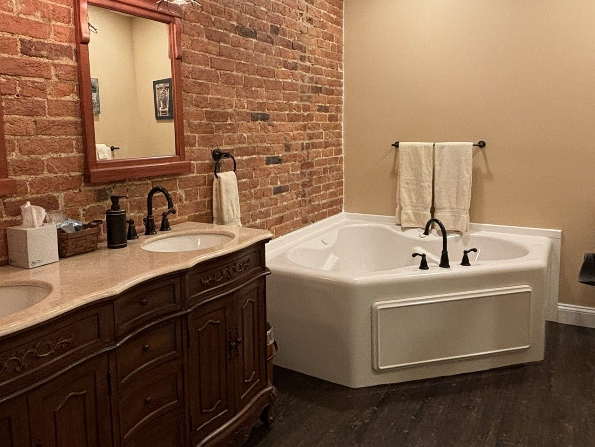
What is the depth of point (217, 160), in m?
2.613
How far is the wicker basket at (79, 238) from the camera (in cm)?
177.0
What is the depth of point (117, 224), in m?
1.890
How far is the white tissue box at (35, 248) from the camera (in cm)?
163.9
